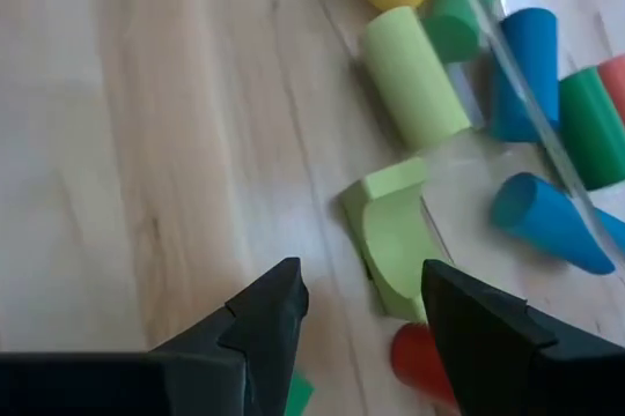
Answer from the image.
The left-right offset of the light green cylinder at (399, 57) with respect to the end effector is 2.0 cm right.
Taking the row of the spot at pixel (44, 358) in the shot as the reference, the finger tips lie above it.
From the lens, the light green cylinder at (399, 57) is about 16.5 cm away.
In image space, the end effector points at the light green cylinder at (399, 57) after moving up.
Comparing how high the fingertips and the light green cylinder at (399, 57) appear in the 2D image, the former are lower.
